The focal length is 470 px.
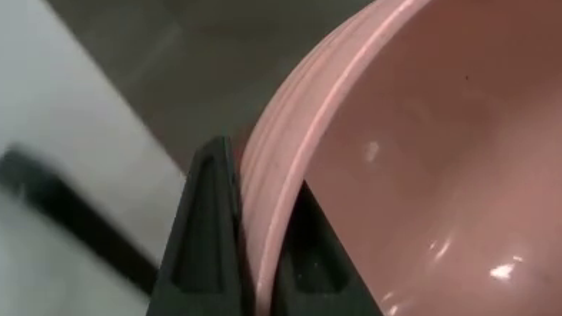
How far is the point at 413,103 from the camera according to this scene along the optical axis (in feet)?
0.506

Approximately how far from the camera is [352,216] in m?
0.159

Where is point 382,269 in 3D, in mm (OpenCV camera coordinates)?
(35, 39, 169)

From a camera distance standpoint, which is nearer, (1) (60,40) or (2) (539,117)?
(1) (60,40)

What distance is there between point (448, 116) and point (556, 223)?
2.17 inches

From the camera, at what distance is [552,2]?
0.436 ft

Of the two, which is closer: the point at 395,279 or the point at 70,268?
the point at 70,268

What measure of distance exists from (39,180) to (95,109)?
0.027m

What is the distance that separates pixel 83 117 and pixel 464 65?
112mm

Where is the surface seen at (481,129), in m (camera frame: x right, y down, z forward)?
(0.064, -0.009, 0.165)

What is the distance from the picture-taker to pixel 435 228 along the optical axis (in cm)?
17.4

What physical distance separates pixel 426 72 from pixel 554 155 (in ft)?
0.186

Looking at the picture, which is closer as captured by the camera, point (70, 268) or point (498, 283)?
point (70, 268)

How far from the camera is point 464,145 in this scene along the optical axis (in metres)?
0.167

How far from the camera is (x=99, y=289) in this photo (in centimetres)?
14.3

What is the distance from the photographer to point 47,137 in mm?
123

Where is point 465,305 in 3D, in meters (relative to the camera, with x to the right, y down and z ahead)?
(0.064, 0.052, 0.175)

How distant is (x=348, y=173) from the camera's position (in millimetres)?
154

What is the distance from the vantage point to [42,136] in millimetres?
122

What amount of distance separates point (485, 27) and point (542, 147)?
53 mm
